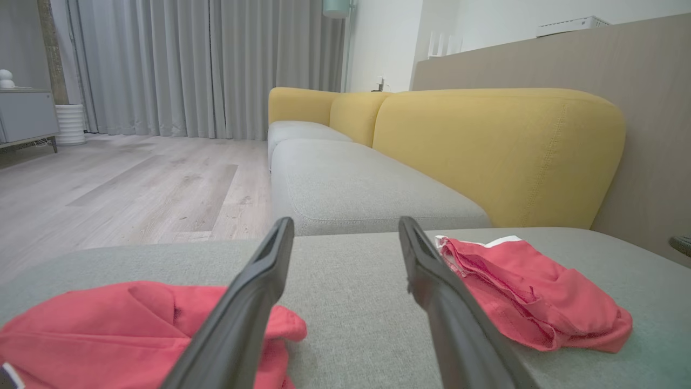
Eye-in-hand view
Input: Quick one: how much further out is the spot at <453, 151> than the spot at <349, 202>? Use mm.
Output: approx. 311 mm
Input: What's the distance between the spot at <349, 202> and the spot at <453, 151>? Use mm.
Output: approx. 526 mm
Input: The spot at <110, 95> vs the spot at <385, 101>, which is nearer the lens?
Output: the spot at <385, 101>
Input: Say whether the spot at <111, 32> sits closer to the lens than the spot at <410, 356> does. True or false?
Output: false
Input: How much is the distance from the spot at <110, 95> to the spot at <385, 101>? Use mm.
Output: approx. 3243 mm
